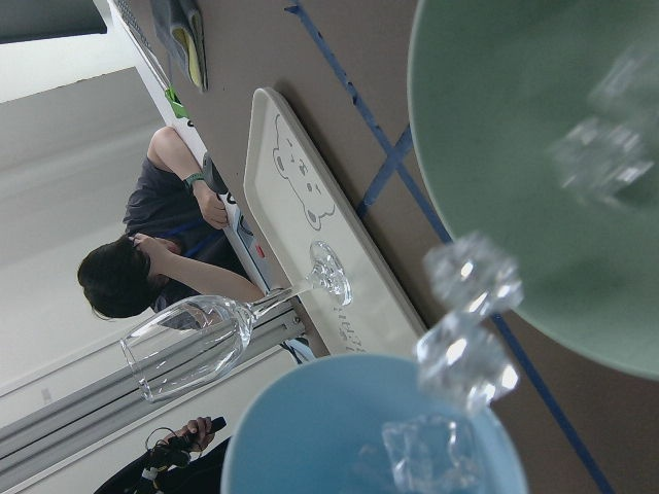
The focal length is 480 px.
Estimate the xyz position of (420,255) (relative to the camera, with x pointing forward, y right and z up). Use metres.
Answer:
(0.320, 0.061, -0.004)

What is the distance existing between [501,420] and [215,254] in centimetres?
116.6

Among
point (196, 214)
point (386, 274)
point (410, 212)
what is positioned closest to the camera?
point (410, 212)

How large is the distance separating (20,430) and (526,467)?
1.709 feet

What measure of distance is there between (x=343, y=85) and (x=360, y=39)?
1.62 inches

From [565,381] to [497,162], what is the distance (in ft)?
0.44

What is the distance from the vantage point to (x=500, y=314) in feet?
0.90

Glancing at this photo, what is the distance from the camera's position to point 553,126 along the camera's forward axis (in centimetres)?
17.7

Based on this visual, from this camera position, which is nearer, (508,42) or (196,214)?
(508,42)

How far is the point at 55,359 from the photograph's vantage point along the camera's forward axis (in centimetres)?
227.2

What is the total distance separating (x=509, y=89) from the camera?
6.93 inches

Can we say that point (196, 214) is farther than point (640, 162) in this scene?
Yes

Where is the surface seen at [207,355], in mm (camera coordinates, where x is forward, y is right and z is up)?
(406, -104, -90)

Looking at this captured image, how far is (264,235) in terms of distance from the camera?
1.898 ft

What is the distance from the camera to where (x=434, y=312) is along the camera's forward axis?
1.101ft

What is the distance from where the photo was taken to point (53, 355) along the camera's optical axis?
227.7 centimetres

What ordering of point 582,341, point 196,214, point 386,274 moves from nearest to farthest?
1. point 582,341
2. point 386,274
3. point 196,214

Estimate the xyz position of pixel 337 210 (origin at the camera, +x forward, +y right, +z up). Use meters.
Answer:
(0.398, 0.006, 0.033)

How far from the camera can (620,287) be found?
0.522ft

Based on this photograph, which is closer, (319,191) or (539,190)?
(539,190)

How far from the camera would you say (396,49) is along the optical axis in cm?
25.5

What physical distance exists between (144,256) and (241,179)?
67.2cm

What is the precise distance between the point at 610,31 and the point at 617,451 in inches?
7.76
